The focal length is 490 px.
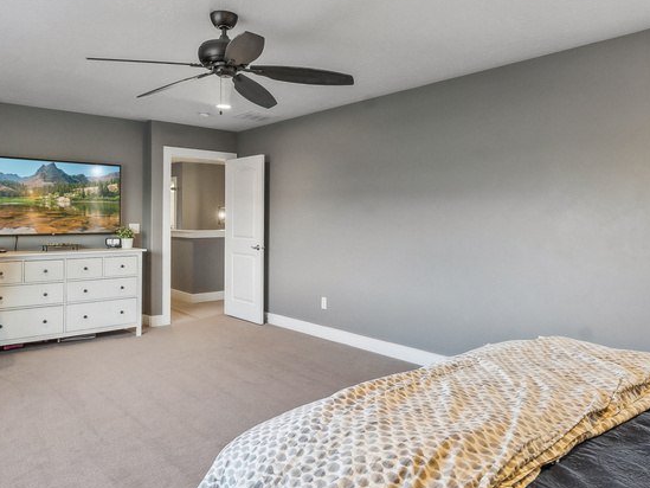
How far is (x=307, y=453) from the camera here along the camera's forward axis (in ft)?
3.80

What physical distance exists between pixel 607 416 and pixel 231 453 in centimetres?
106

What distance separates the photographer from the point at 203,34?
3.07 metres

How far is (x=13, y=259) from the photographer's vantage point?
470cm

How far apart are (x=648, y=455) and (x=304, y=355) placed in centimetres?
362

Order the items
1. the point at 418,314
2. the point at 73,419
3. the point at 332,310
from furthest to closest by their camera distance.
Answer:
the point at 332,310 > the point at 418,314 > the point at 73,419

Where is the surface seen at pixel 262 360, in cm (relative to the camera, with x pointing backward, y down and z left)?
(-450, 105, 56)

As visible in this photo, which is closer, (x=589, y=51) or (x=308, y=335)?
(x=589, y=51)

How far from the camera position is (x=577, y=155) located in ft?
10.8

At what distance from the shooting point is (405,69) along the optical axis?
150 inches

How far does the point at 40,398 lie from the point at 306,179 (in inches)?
128

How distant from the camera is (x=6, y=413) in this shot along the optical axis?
3333mm

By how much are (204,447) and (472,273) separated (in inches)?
94.0

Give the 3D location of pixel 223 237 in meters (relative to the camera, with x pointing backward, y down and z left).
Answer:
(-7.81, -0.13, 1.62)

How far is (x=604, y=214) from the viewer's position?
3.20 meters

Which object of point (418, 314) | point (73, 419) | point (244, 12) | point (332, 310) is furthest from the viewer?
point (332, 310)

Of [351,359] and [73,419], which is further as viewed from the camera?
[351,359]

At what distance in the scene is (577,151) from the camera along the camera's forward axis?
330 cm

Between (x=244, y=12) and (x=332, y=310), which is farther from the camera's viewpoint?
(x=332, y=310)

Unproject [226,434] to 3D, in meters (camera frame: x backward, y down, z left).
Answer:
(-2.99, 1.13, 0.58)

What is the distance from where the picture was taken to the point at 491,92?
377 centimetres

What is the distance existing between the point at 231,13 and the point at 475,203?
2.35 metres

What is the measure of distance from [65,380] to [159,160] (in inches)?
109
